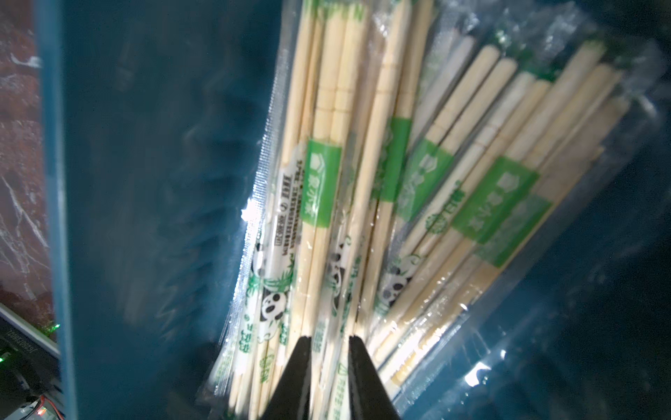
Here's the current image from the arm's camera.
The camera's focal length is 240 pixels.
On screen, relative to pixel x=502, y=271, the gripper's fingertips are lower.
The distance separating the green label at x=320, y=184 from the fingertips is 6.2 cm.
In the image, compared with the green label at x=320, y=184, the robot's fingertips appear lower.
